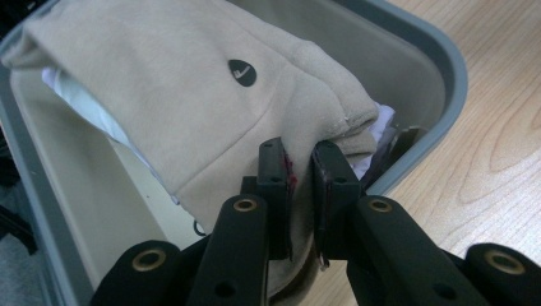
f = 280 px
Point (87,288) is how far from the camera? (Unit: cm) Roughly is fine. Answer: about 13 cm
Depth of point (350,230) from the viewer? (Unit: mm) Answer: about 73 mm
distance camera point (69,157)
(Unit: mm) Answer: about 193 mm
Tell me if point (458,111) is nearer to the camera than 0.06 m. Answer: no
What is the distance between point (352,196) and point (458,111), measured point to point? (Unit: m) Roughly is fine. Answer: about 0.06 m
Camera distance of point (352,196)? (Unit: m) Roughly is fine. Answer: about 0.07 m
